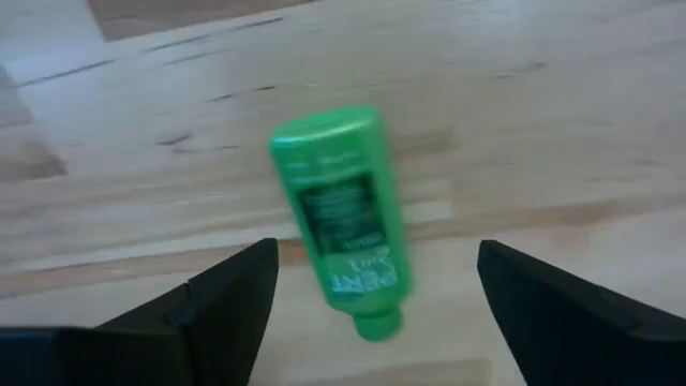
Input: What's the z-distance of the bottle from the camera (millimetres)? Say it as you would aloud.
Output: one hundred thirteen millimetres
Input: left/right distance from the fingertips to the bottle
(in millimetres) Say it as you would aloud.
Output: fifteen millimetres left
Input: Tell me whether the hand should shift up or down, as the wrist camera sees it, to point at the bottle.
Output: up
